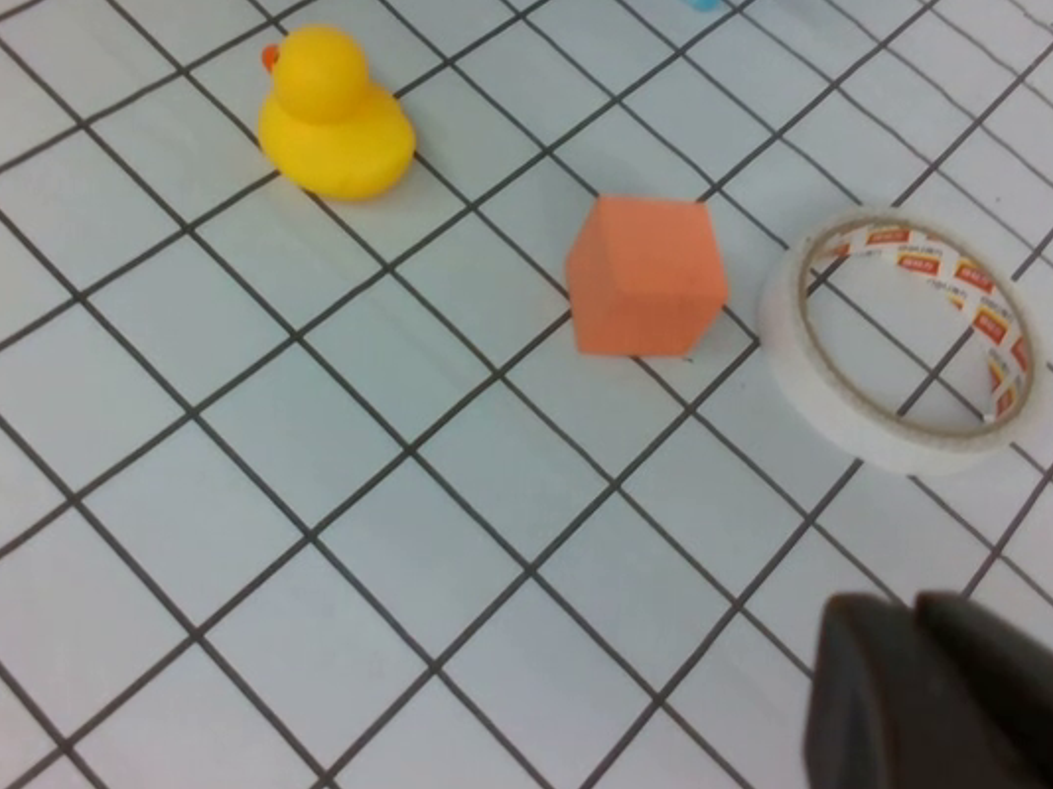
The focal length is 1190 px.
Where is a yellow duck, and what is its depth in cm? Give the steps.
Location: (334, 129)
Opposite edges: (276, 46), (375, 193)
Apparent size = √((375 − 276)² + (193 − 46)²) = 177 px
Physical size ≈ 5.4 cm
Distance from the camera = focal length × physical size ÷ apparent size = 1190 × 5.4 ÷ 177 = 36.3 cm
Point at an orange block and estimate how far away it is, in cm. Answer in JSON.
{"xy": [649, 286], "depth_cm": 35.3}
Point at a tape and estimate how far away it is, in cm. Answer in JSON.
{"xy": [919, 247], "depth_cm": 42.4}
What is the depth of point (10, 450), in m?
0.321
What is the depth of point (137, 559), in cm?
31.4
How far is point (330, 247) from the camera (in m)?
0.378
